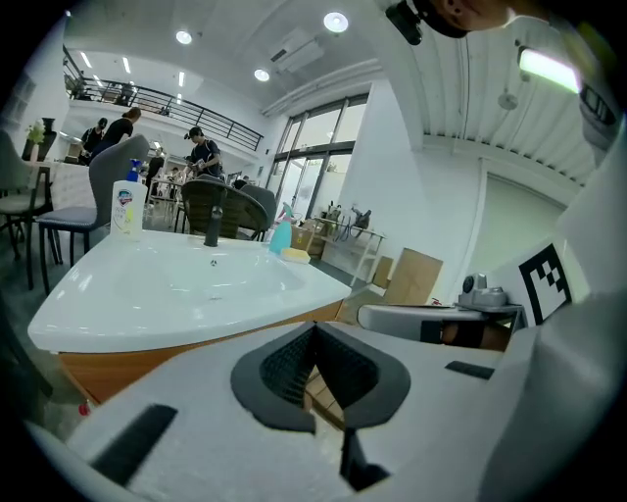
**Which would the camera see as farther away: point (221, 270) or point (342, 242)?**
Point (342, 242)

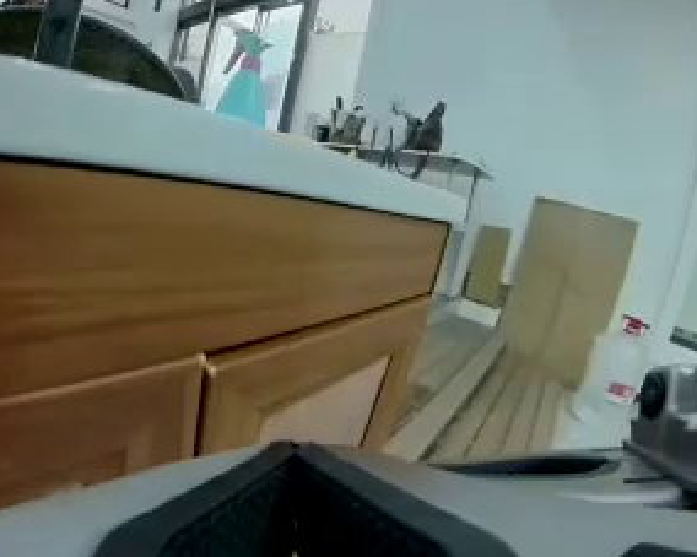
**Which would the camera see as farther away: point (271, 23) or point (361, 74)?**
Point (271, 23)

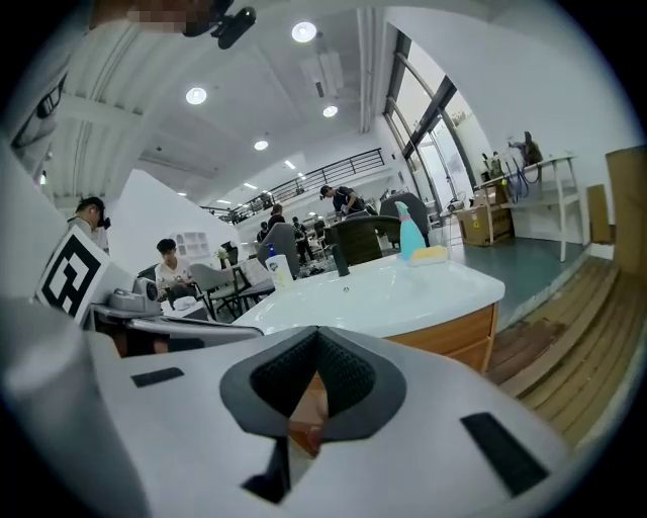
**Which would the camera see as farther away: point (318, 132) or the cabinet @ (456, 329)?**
Point (318, 132)

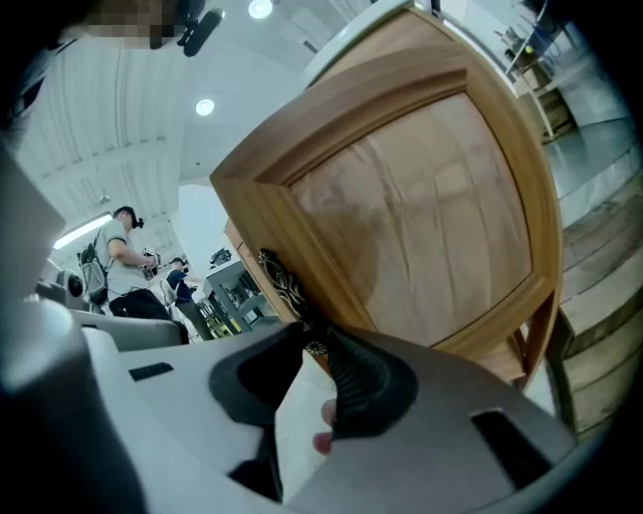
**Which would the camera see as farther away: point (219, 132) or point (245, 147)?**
Point (219, 132)

